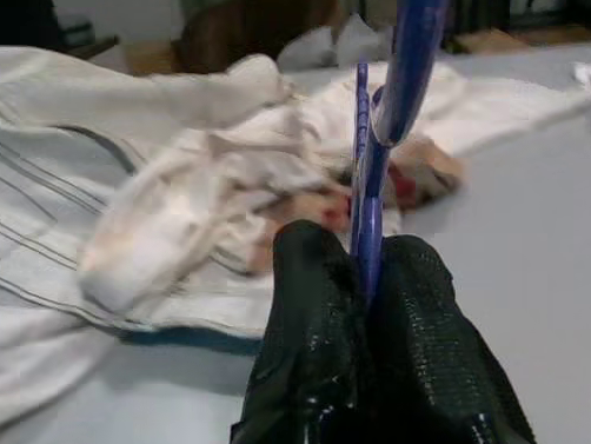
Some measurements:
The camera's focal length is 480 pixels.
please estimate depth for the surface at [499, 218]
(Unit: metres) Its depth is about 0.336 m.
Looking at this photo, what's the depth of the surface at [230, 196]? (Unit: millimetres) That's 328 mm.
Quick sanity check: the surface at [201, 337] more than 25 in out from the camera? No.
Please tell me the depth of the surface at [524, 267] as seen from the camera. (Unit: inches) Around 11.3 in.
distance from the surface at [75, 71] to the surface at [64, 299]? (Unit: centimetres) Roughly 21.5 cm in a straight line.
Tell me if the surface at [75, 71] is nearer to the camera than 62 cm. Yes.
